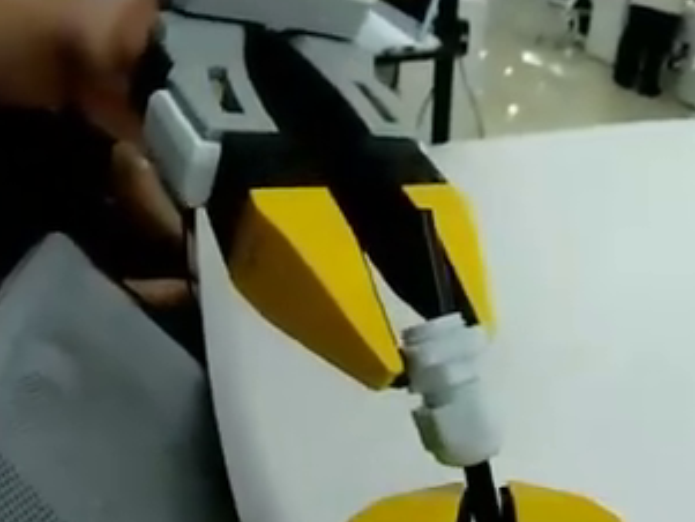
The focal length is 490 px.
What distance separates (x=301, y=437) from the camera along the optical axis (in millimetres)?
330

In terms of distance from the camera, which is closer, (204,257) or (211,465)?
(211,465)

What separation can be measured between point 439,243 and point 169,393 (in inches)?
11.35

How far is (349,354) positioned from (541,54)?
4443 mm

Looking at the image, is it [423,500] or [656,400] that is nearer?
[423,500]

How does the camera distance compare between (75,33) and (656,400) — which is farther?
(656,400)

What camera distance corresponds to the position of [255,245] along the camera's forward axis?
0.355ft

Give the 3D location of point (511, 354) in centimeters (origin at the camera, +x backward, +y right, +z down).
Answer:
(-37.1, 12.9, 7.6)

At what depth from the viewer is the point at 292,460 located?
0.315 m

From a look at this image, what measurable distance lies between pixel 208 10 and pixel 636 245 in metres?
0.492

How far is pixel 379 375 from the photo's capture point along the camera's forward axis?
0.318 feet

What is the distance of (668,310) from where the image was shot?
388 millimetres

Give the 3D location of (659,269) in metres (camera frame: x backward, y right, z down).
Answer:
(-0.437, 0.322, 0.010)

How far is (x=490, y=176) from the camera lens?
0.596 m

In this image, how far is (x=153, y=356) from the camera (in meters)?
0.342

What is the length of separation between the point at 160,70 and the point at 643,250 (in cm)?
50.3

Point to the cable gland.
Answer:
(451,389)

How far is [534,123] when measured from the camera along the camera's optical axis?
268.1 centimetres
